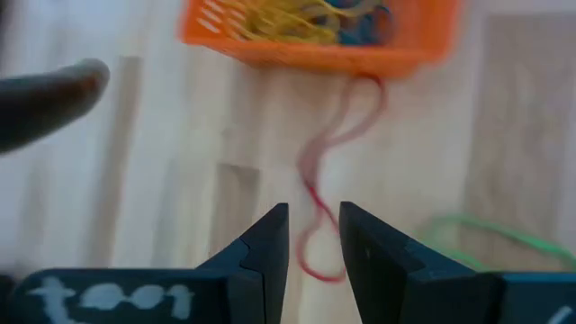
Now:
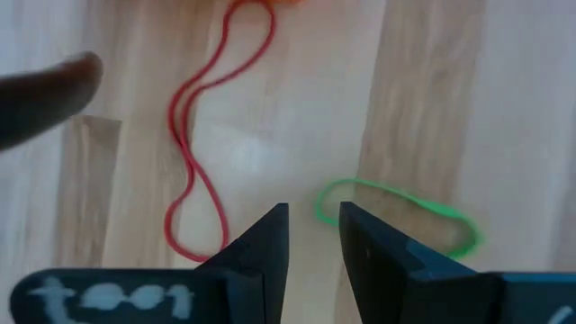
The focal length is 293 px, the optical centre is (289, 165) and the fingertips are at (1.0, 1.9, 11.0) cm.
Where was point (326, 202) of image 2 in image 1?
[434, 236]
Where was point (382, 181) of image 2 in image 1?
[483, 218]
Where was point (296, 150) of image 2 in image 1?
[405, 193]
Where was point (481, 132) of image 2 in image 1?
out of view
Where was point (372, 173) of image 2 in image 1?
[473, 211]
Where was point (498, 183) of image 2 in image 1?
out of view
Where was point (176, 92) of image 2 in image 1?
[305, 147]
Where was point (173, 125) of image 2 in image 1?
[303, 173]
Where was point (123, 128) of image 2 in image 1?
[263, 176]
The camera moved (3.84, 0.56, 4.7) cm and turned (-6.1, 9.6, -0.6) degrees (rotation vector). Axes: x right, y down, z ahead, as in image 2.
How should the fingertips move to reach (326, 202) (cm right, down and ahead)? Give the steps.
Same point in image 1: (434, 236)
Lens distortion: small
Corrected for the turn = (434, 236) rotated by (6.1, -9.6, 0.6) degrees = (374, 201)
Parallax in x = 374 - 326 = 48 px
Pixels from centre = 374 - 289 = 85 px
Depth = (focal length * move right - pixels from centre * move ahead) / parallax = (293 * 3.84 - 85 * 4.7) / 48 = (1125.12 - 399.5) / 48 = 725.62 / 48 = 15.1 cm
Right of the camera = (x - centre x) * depth / focal length = (326 - 289) * 15.1 / 293 = 1.9 cm
Down from the camera = (y - centre y) * depth / focal length = (202 - 165) * 15.1 / 293 = 1.9 cm
Offset = (right, down, depth) - fingertips = (1.9, 1.9, 15.1) - (1.0, 1.9, 11.0) = (0.9, 0.0, 4.1) cm
Is that point where the fingertips would close? no
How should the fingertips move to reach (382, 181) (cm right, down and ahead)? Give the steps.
Same point in image 1: (483, 218)
Lens distortion: small
Corrected for the turn = (483, 218) rotated by (6.1, -9.6, 0.6) degrees = (417, 185)
Parallax in x = 417 - 382 = 35 px
Pixels from centre = 417 - 289 = 128 px
Depth = (focal length * move right - pixels from centre * move ahead) / parallax = (293 * 3.84 - 128 * 4.7) / 35 = (1125.12 - 601.6) / 35 = 523.52 / 35 = 15.0 cm
Right of the camera = (x - centre x) * depth / focal length = (382 - 289) * 15.0 / 293 = 4.8 cm
Down from the camera = (y - centre y) * depth / focal length = (181 - 165) * 15.0 / 293 = 0.8 cm
Offset = (right, down, depth) - fingertips = (4.8, 0.8, 15.0) - (1.0, 1.9, 11.0) = (3.8, -1.1, 4.0) cm
Is that point where the fingertips would close? no
